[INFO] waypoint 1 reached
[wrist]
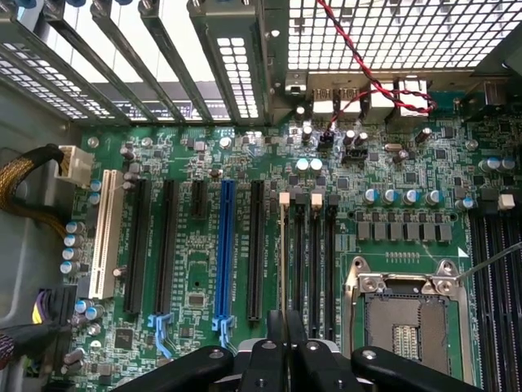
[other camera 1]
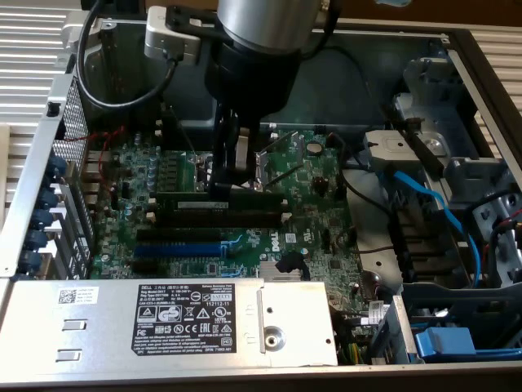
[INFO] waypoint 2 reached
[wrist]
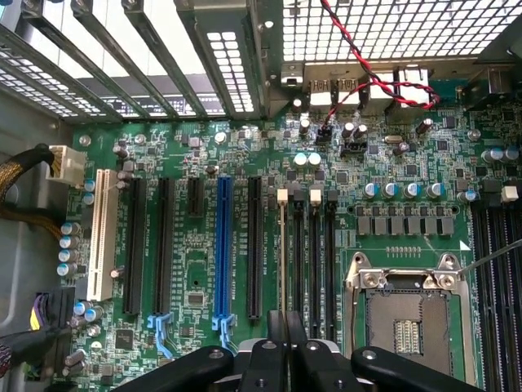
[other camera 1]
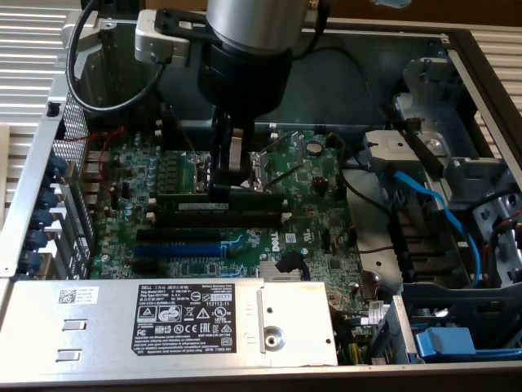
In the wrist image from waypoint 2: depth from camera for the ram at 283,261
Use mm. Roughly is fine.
206 mm.
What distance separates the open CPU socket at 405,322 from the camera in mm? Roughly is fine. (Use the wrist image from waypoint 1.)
200 mm.
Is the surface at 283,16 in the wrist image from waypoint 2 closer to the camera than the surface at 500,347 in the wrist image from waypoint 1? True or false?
True.
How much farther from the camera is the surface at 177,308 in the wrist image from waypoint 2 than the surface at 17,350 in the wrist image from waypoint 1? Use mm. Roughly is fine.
61 mm.
